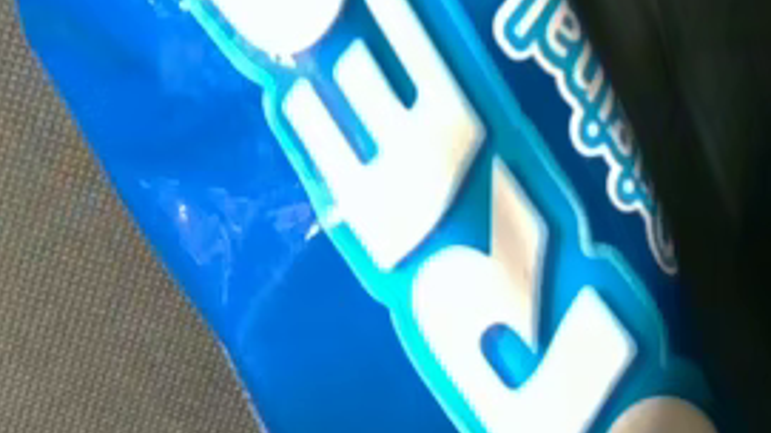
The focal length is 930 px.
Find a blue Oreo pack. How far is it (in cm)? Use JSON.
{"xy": [308, 38], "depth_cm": 7.0}
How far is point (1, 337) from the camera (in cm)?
11.1
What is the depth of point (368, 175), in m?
0.073
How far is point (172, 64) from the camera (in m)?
0.072
